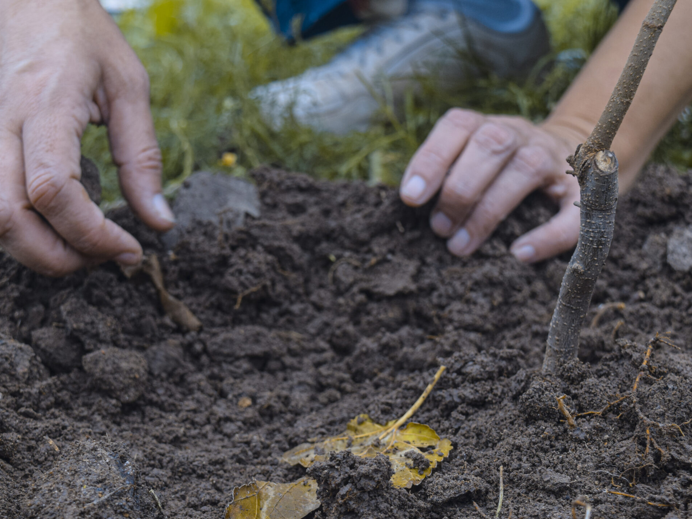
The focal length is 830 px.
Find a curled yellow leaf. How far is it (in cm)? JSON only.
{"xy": [380, 439], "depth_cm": 37.7}
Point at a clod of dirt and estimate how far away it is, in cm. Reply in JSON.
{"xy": [82, 506], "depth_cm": 31.4}
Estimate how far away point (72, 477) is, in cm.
32.7
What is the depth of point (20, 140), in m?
0.42
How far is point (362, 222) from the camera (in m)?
0.51
